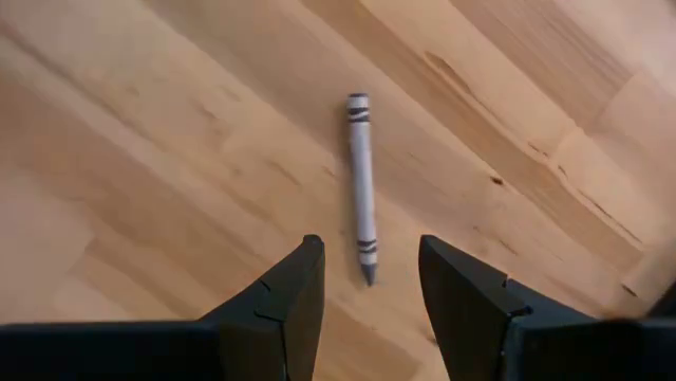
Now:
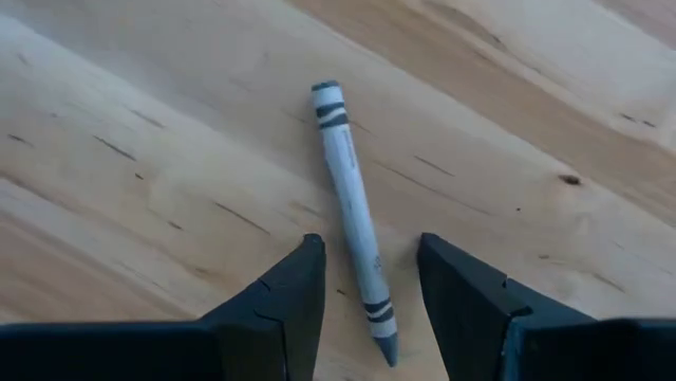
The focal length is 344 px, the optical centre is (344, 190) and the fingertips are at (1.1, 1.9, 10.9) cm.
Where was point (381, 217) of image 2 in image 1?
[377, 186]
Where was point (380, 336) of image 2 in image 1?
[366, 263]
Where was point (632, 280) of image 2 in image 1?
[523, 249]
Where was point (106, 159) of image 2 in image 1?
[193, 117]
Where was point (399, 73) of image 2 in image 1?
[405, 95]
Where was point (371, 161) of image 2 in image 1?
[378, 147]
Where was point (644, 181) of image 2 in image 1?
[538, 188]
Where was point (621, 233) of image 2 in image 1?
[521, 218]
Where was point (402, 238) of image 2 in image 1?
[389, 203]
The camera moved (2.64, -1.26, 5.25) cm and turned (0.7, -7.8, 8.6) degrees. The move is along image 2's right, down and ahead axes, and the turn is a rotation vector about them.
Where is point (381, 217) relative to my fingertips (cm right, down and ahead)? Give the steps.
In image 1: (377, 186)
Lens distortion: small
Corrected for the turn = (377, 186) rotated by (-0.7, 7.8, -8.6) degrees = (424, 182)
Disparity in x = 424 - 381 = 43 px
Pixels from centre = 424 - 344 = 80 px
Depth = (focal length · move right - pixels from centre · move ahead) / disparity = (344 · 2.64 - 80 · 5.25) / 43 = (908.16 - 420) / 43 = 488.16 / 43 = 11.4 cm
Right of the camera = (x - centre x) · depth / focal length = (381 - 344) · 11.4 / 344 = 1.2 cm
Down from the camera = (y - centre y) · depth / focal length = (217 - 190) · 11.4 / 344 = 0.9 cm
From the fingertips = (right, down, depth) - fingertips = (1.2, 0.9, 11.4) - (1.1, 1.9, 10.9) = (0.1, -1.0, 0.5) cm
Between the fingers? maybe
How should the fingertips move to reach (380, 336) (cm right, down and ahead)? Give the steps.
In image 1: (366, 263)
Lens distortion: small
Corrected for the turn = (366, 263) rotated by (-0.7, 7.8, -8.6) degrees = (425, 261)
Disparity in y = 261 - 336 = -75 px
Pixels from centre = 261 - 190 = 71 px
Depth = (focal length · move down - pixels from centre · move ahead) / disparity = (344 · (-1.26) - 71 · 5.25) / (-75) = (-433.44 - 372.75) / (-75) = -806.19 / (-75) = 10.7 cm
Right of the camera = (x - centre x) · depth / focal length = (380 - 344) · 10.7 / 344 = 1.1 cm
Down from the camera = (y - centre y) · depth / focal length = (336 - 190) · 10.7 / 344 = 4.5 cm
From the fingertips = (right, down, depth) - fingertips = (1.1, 4.5, 10.7) - (1.1, 1.9, 10.9) = (0.0, 2.6, -0.2) cm
Between the fingers? no
